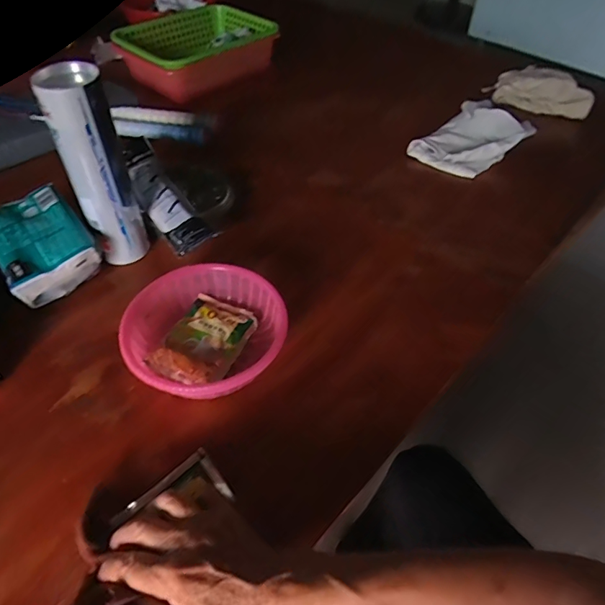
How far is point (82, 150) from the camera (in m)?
0.509
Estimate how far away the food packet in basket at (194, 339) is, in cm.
51.6
